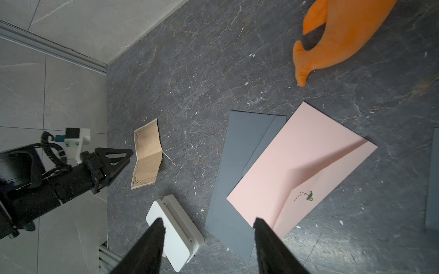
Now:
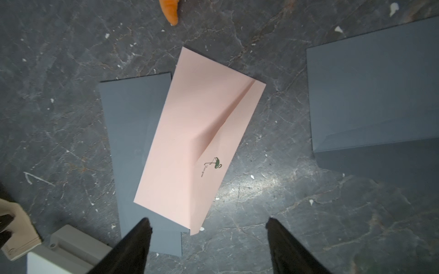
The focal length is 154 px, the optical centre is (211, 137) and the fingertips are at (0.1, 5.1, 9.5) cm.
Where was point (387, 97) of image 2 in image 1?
out of view
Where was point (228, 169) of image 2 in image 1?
[317, 206]
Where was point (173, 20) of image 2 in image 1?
[302, 83]
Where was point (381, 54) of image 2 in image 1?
out of view
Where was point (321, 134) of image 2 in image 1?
out of view
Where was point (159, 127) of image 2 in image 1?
[266, 151]
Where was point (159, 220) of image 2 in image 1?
[240, 221]
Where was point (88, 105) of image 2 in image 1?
[217, 122]
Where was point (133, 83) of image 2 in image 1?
[254, 116]
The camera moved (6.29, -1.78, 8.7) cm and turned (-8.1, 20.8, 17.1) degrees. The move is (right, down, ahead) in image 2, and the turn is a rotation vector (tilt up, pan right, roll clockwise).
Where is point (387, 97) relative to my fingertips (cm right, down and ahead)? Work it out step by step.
In image 1: out of view, so can't triangulate
Depth by eye ≈ 16.4 cm
Right of the camera ≈ 18.8 cm
Down from the camera ≈ -3.9 cm
Offset = (right, down, depth) − fingertips = (18.8, -3.9, 16.4) − (0.1, 5.1, 9.5) = (18.7, -9.0, 6.9) cm
Between the fingers? no
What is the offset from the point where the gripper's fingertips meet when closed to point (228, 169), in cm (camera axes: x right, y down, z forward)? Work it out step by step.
In image 1: (317, 206)
Lens distortion: small
Without the rotation = (317, 206) rotated by (8.1, -20.8, -17.1) degrees = (256, 153)
Disparity in x = 256 − 228 = 28 px
Pixels from centre = 256 − 211 = 45 px
Depth = (focal length × move right − pixels from centre × move ahead) ÷ disparity = (154 × 6.29 − 45 × 8.7) ÷ 28 = (968.66 − 391.5) ÷ 28 = 577.16 ÷ 28 = 20.6 cm
Right of the camera ≈ 2.3 cm
Down from the camera ≈ 4.1 cm
Offset = (right, down, depth) − fingertips = (2.3, 4.1, 20.6) − (0.1, 5.1, 9.5) = (2.2, -1.0, 11.1) cm
Between the fingers? no
